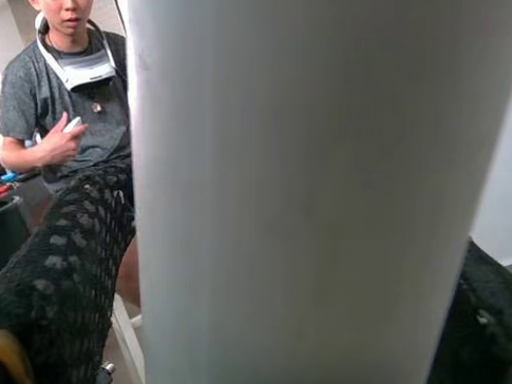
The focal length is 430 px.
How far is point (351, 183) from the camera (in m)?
0.050
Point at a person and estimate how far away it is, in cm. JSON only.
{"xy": [64, 81], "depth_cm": 118.8}
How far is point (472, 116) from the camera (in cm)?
4.6
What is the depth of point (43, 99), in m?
1.177
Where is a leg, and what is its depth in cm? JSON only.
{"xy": [319, 155], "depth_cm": 4.8}
